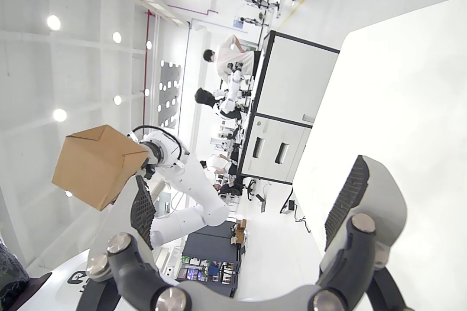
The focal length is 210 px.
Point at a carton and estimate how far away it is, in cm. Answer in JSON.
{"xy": [96, 166], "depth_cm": 26.6}
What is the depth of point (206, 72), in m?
6.81
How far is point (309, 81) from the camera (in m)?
1.00
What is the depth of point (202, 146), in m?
6.74
